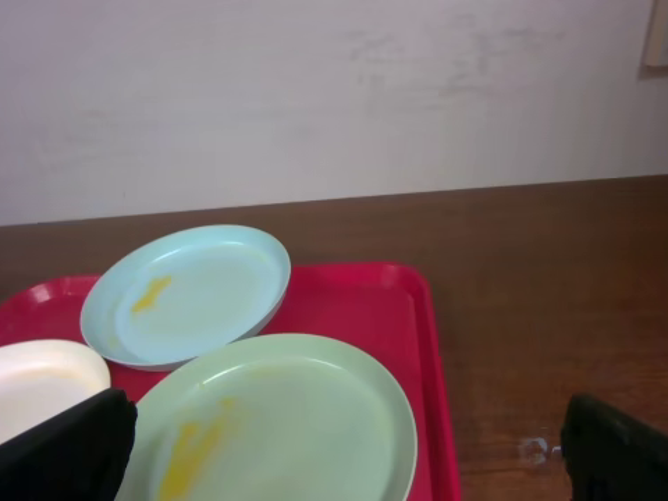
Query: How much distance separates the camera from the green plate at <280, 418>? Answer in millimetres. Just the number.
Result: 301
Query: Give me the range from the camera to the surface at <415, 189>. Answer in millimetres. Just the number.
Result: 620
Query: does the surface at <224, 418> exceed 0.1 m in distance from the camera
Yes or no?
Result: yes
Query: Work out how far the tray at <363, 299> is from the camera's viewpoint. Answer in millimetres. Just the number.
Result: 415
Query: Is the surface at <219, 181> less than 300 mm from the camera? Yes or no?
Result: no
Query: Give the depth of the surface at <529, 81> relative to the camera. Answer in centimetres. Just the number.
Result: 54.2
